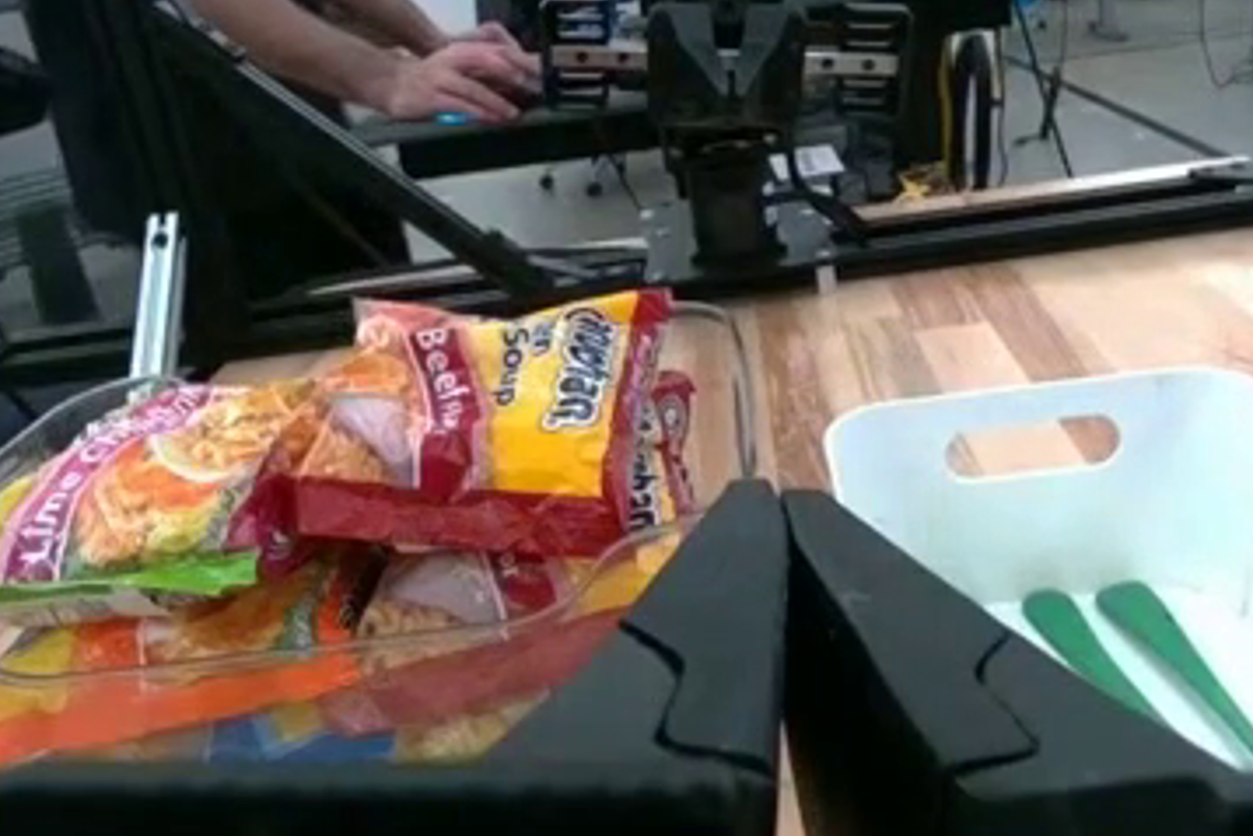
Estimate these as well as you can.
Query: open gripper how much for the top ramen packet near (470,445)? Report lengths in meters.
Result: Just about 0.097 m.
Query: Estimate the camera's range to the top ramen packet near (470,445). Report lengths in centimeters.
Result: The top ramen packet near (470,445) sits about 31.6 cm away.
